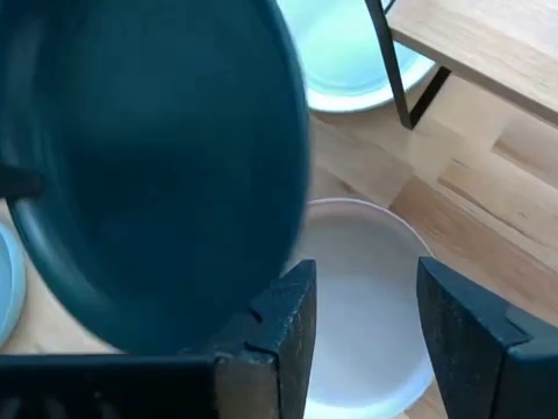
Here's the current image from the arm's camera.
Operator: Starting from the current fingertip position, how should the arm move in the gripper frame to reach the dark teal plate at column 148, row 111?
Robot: left by 4.1 inches, up by 1.4 inches, forward by 3.9 inches
